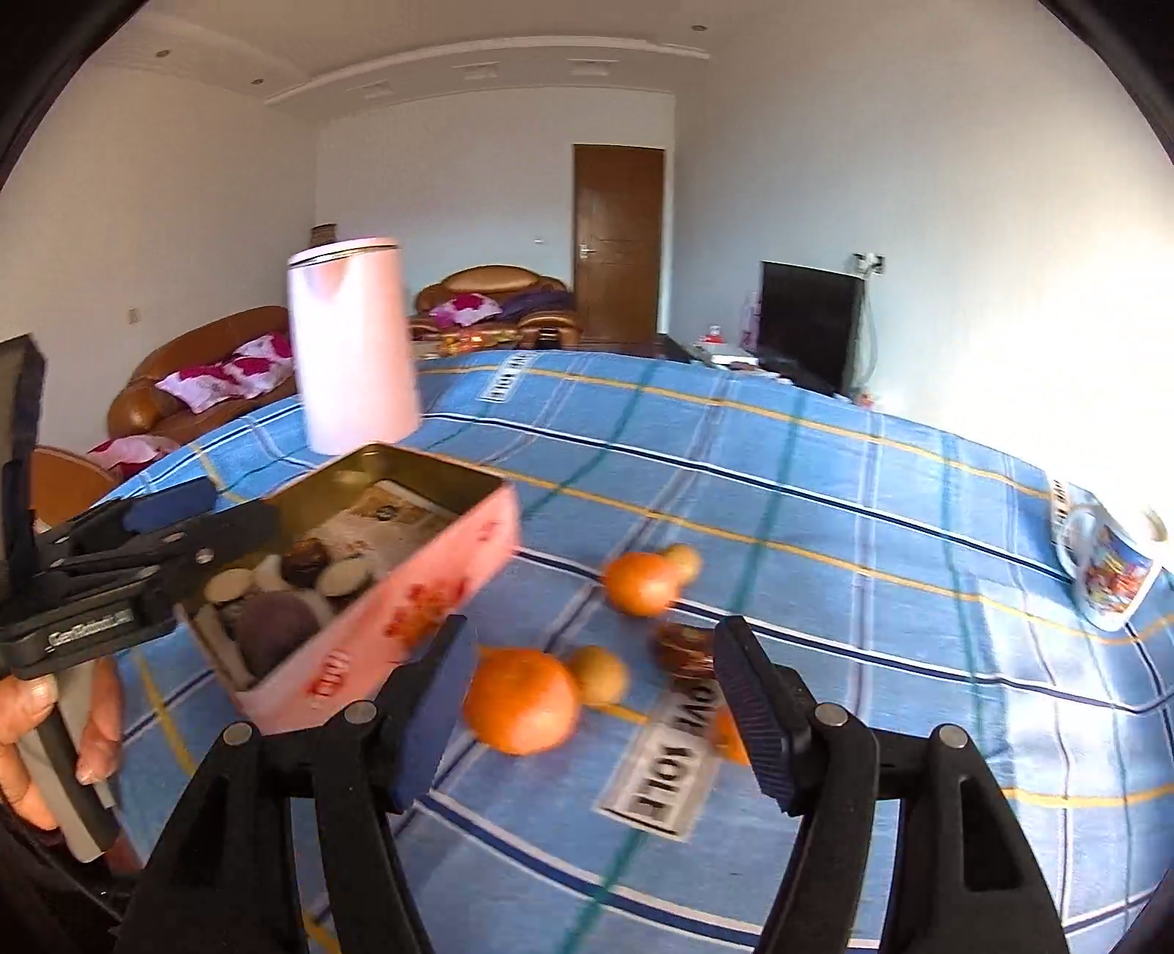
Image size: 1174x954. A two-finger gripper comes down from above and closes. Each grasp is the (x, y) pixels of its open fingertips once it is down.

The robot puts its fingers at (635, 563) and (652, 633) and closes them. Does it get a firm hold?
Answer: Yes

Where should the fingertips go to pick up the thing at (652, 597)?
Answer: [[577, 571], [705, 614]]

